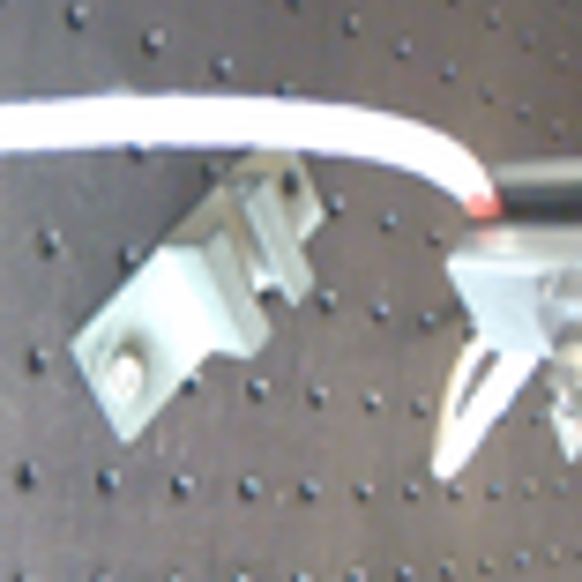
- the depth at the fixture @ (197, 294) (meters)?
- Approximately 0.226 m.
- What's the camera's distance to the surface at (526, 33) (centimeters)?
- 32.7 cm.
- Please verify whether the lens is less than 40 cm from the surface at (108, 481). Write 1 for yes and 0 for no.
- 1
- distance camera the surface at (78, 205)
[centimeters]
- Depth: 21.6 cm.
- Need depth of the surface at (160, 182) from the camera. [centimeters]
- Depth: 23.0 cm.
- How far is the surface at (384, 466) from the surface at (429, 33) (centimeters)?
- Estimated: 12.5 cm.
